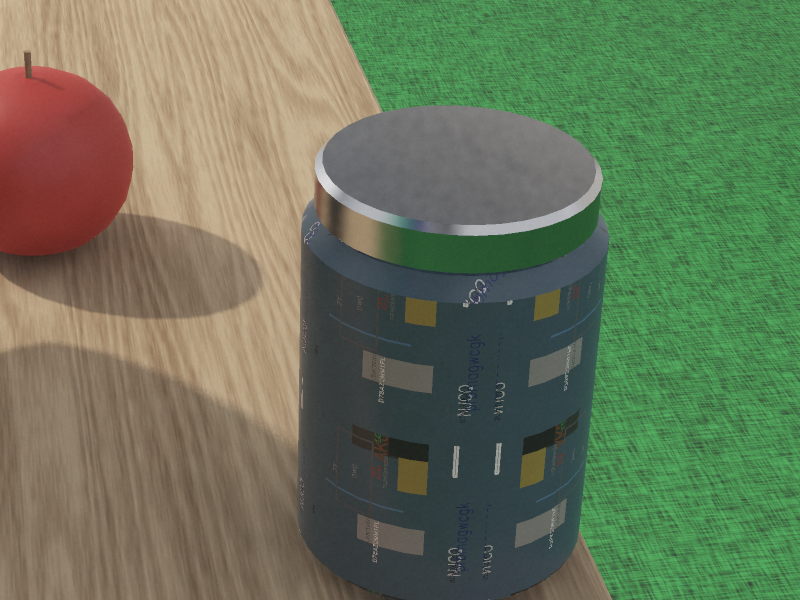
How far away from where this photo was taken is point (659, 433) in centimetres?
210.8

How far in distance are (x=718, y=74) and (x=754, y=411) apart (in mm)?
958

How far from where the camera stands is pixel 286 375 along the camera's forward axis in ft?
2.182

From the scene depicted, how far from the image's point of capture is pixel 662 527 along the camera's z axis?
1959 millimetres

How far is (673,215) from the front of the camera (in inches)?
100.88

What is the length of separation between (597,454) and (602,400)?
10.8cm

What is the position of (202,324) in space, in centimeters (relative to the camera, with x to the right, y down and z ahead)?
(-7.1, 0.9, 69.2)

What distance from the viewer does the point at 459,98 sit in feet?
9.405

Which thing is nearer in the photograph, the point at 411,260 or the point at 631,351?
the point at 411,260

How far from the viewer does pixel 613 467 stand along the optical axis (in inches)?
80.65

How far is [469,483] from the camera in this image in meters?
0.530

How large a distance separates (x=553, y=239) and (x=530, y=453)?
0.064 m

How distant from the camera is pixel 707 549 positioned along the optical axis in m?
1.930

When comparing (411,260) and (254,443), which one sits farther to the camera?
(254,443)

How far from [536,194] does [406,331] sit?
0.165 ft

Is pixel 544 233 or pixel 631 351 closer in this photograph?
pixel 544 233

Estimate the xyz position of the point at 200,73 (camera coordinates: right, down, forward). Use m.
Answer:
(-0.091, -0.104, 0.887)
